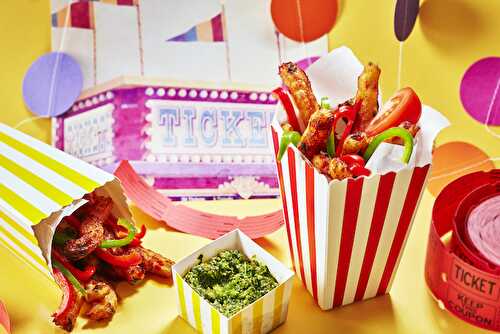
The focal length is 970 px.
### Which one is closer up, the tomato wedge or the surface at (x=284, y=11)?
The tomato wedge

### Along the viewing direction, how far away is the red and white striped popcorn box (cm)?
Around 55.4 cm

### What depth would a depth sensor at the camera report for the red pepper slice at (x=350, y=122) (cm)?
Around 57.1 cm

